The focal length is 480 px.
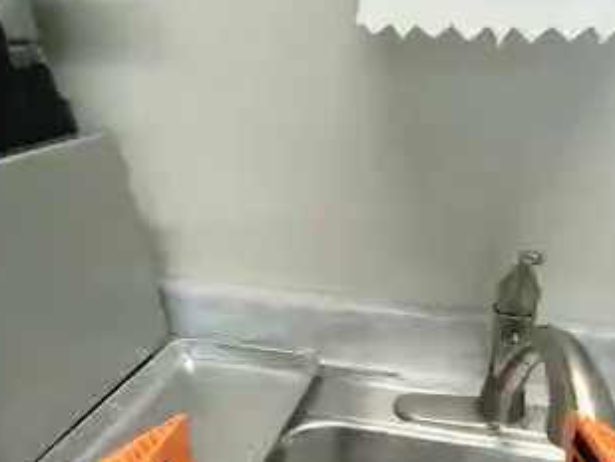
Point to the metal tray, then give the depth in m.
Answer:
(239, 399), 0.611 m

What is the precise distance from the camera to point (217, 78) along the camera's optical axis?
0.628 meters

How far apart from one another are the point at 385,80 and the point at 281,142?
0.148 m

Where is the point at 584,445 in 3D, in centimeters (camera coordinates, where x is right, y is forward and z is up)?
(9.5, 14.2, -7.3)

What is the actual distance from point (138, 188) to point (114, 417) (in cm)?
31.5

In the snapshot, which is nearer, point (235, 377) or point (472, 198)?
point (472, 198)

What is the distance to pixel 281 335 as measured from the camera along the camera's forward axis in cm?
69.2

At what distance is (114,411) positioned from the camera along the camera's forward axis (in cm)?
59.1

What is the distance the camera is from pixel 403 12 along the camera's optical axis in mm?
347

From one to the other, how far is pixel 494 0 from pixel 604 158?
0.275m

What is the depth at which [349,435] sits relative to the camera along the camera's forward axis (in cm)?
55.2

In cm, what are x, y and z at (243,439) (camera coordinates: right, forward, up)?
(-7.6, 53.8, -24.3)

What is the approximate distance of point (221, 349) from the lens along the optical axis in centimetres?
70.2

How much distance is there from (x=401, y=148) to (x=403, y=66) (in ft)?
0.281

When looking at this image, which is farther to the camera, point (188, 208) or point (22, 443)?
point (188, 208)

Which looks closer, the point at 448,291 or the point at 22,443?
the point at 22,443

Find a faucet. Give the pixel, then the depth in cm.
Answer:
(516, 349), 43.0 cm

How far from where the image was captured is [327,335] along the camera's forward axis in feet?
2.196

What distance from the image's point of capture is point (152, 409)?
609 millimetres
